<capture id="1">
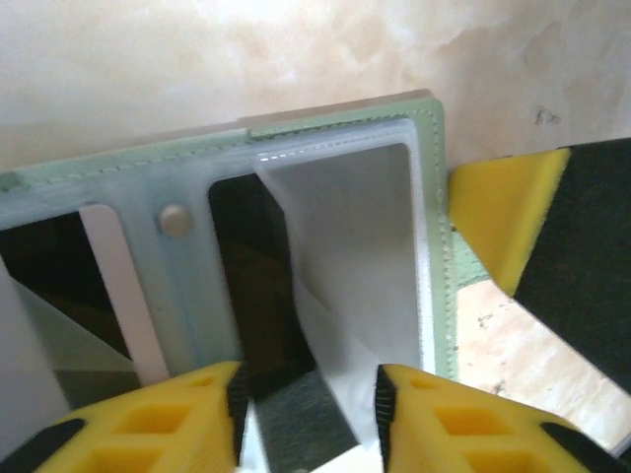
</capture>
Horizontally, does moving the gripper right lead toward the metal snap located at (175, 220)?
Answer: nope
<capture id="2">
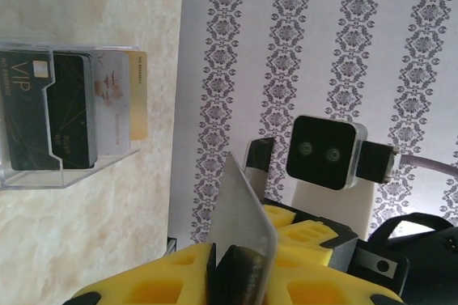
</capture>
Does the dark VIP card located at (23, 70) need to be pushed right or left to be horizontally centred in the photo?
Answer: right
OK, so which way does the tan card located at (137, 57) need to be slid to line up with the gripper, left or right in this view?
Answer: right
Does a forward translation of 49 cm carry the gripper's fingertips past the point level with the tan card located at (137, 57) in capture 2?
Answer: yep
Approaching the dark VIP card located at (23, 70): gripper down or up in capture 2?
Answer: up
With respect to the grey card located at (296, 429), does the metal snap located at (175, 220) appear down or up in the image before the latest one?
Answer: up
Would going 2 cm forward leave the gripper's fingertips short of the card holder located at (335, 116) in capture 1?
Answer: yep
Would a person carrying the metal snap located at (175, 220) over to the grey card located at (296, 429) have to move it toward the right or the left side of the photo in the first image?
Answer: right
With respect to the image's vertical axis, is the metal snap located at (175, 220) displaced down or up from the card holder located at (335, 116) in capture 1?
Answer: down
